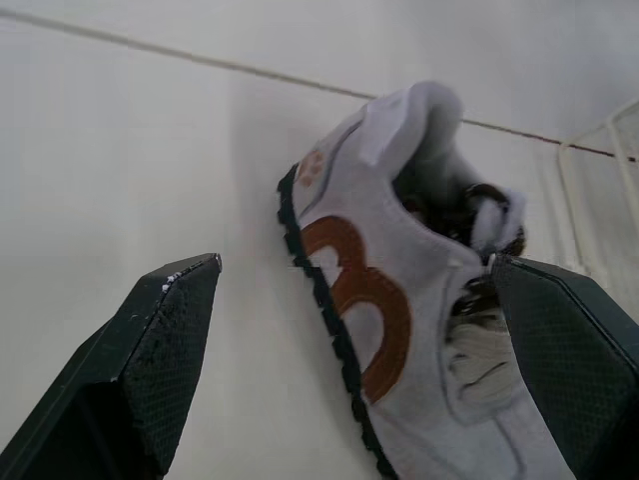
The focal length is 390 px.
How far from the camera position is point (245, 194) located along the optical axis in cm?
16.8

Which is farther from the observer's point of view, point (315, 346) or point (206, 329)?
point (315, 346)

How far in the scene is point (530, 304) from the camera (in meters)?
0.09

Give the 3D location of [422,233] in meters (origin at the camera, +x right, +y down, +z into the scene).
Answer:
(0.033, -0.002, 0.125)

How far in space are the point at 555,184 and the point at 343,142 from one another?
20.8 centimetres

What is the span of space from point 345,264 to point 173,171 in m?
0.08

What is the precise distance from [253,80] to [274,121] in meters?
0.02

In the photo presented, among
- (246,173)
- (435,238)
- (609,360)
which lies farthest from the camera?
(246,173)

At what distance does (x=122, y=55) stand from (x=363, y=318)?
0.15 metres

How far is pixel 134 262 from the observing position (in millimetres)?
138

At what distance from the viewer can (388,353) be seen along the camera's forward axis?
13.9 centimetres

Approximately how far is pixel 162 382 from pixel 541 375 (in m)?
0.07

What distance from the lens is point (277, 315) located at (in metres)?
0.16

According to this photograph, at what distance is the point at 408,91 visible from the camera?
0.434 ft

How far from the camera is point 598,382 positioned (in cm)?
6.3

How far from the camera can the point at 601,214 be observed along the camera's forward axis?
0.938 feet

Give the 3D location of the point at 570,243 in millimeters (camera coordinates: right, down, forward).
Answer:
(170, 3, 262)

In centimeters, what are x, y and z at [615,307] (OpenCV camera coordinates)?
(5.3, 1.2, 6.9)

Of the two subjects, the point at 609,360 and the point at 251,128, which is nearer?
the point at 609,360

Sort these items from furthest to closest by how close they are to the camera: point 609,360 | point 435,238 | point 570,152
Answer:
point 570,152
point 435,238
point 609,360

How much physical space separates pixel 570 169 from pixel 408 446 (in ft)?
0.81

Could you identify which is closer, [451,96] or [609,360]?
[609,360]

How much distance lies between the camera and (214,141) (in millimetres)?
170
